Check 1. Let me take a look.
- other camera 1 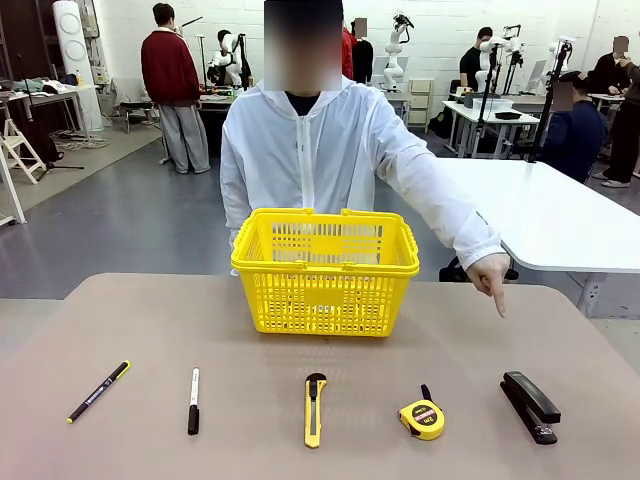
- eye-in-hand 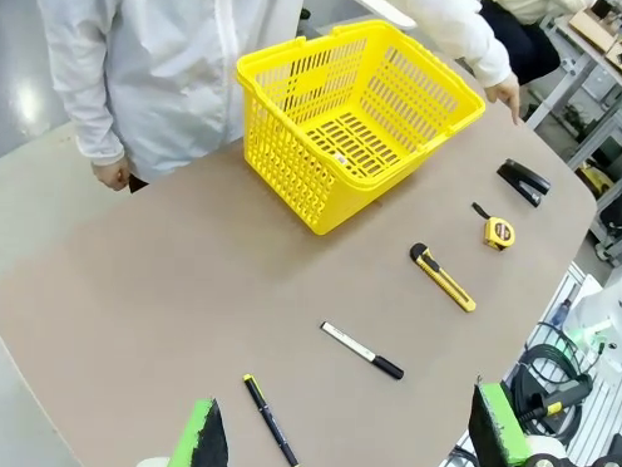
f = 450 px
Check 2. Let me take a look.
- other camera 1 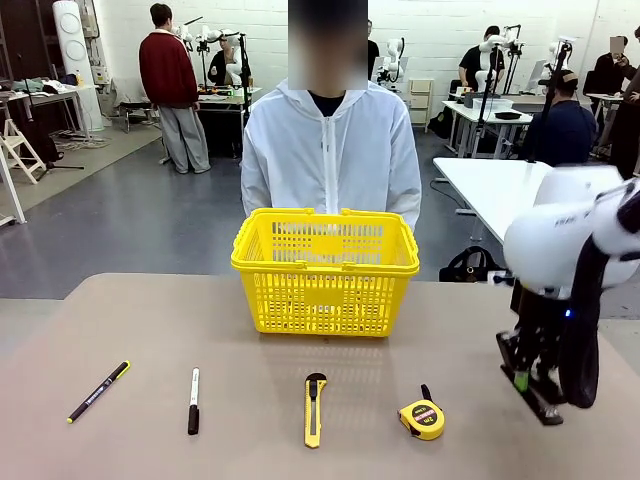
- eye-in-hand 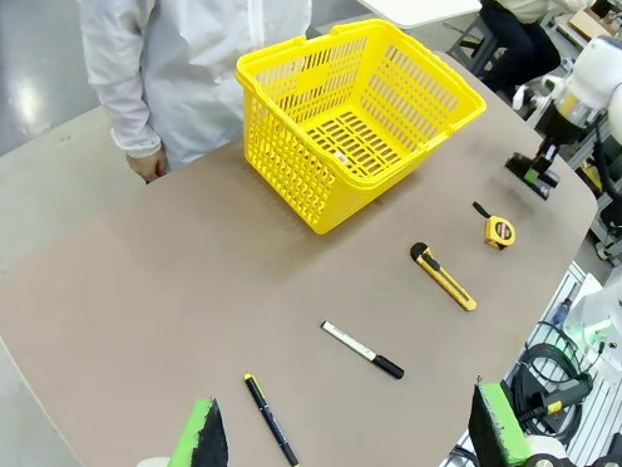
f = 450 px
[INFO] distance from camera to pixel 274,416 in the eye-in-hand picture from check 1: 54.7 centimetres.
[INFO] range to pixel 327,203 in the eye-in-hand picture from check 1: 60.5 centimetres.
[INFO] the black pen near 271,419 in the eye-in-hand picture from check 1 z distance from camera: 53.5 centimetres.
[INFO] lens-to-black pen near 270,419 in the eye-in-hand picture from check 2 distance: 53.5 centimetres.
